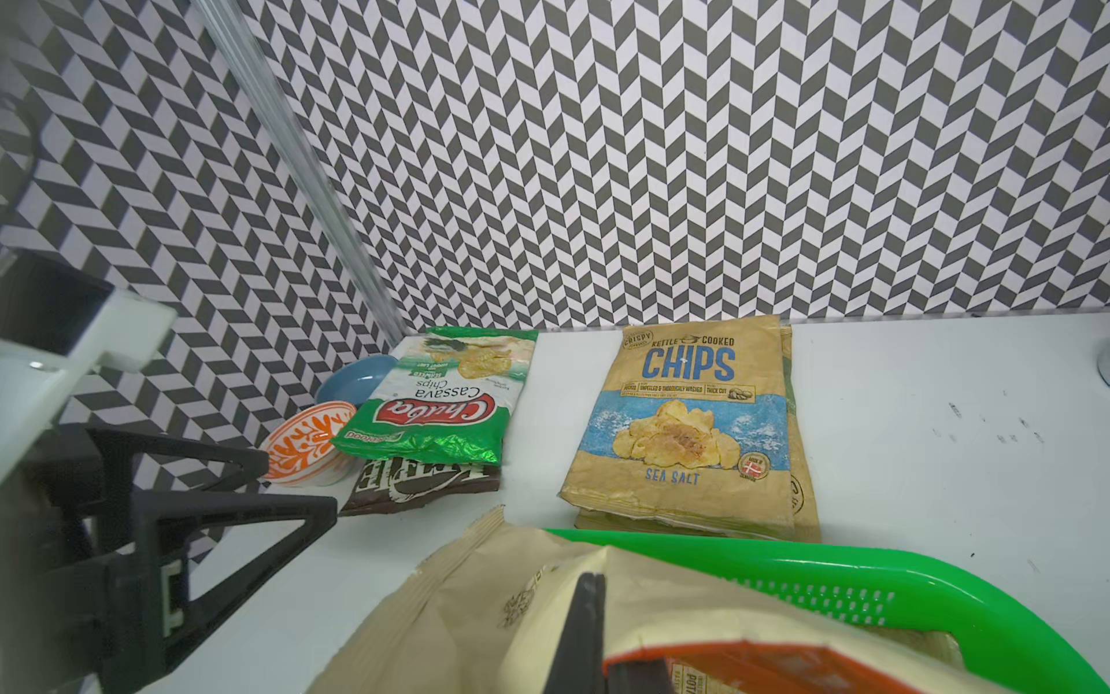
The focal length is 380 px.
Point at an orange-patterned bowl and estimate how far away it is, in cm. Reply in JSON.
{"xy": [306, 461], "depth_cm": 47.0}
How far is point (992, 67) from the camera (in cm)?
37.4
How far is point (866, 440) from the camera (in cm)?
40.3
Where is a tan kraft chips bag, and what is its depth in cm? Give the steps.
Pixel: (684, 449)
Opposite edges: (583, 435), (787, 426)
Size in pixels = sqrt((787 - 583)^2 + (435 - 426)^2) = 204 px
Actual size: about 21.3 cm
Distance = focal length * actual size / size in pixels = 380 * 21.3 / 204 = 39.7 cm
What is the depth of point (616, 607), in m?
0.081
